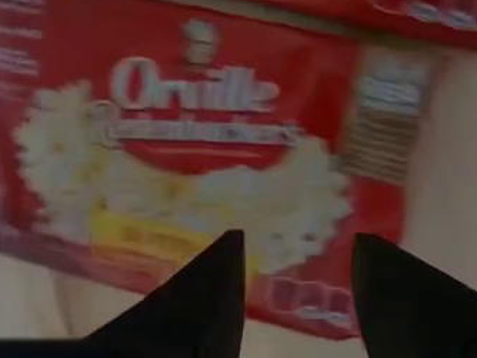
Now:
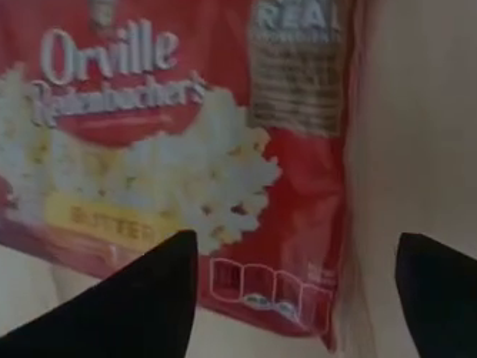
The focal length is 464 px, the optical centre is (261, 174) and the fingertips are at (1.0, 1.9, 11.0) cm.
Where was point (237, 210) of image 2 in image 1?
[307, 238]
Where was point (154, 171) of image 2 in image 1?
[229, 200]
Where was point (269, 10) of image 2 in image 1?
[370, 82]
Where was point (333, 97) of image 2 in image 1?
[406, 157]
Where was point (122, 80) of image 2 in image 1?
[208, 115]
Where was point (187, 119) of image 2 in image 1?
[274, 158]
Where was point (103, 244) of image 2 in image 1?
[154, 262]
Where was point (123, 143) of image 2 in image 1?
[197, 171]
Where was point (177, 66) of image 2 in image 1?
[273, 112]
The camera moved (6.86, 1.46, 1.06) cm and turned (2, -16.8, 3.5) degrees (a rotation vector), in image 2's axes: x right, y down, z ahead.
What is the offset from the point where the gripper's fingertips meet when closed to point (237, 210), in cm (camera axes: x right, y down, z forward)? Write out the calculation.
Match in image 1: (307, 238)
Lens distortion: small
With the camera's turn undone = (307, 238) rotated by (-2, 16.8, -3.5) degrees = (458, 253)
Parallax in x = 458 - 237 = 221 px
Pixels from centre = 458 - 261 = 197 px
Depth = (focal length * move right - pixels from centre * move ahead) / parallax = (464 * 6.86 - 197 * 1.06) / 221 = (3183.04 - 208.82) / 221 = 2974.22 / 221 = 13.5 cm
Right of the camera = (x - centre x) * depth / focal length = (237 - 261) * 13.5 / 464 = -0.7 cm
Down from the camera = (y - centre y) * depth / focal length = (210 - 174) * 13.5 / 464 = 1.0 cm
From the fingertips = (right, down, depth) - fingertips = (-0.7, 1.0, 13.5) - (1.0, 1.9, 11.0) = (-1.7, -0.9, 2.5) cm
Between the fingers? no
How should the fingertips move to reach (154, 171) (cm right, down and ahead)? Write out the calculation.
Match in image 1: (229, 200)
Lens distortion: small
With the camera's turn undone = (229, 200) rotated by (-2, 16.8, -3.5) degrees = (369, 215)
Parallax in x = 369 - 154 = 215 px
Pixels from centre = 369 - 261 = 108 px
Depth = (focal length * move right - pixels from centre * move ahead) / parallax = (464 * 6.86 - 108 * 1.06) / 215 = (3183.04 - 114.48) / 215 = 3068.56 / 215 = 14.3 cm
Right of the camera = (x - centre x) * depth / focal length = (154 - 261) * 14.3 / 464 = -3.3 cm
Down from the camera = (y - centre y) * depth / focal length = (171 - 174) * 14.3 / 464 = -0.1 cm
From the fingertips = (right, down, depth) - fingertips = (-3.3, -0.1, 14.3) - (1.0, 1.9, 11.0) = (-4.3, -2.0, 3.3) cm
Between the fingers? no
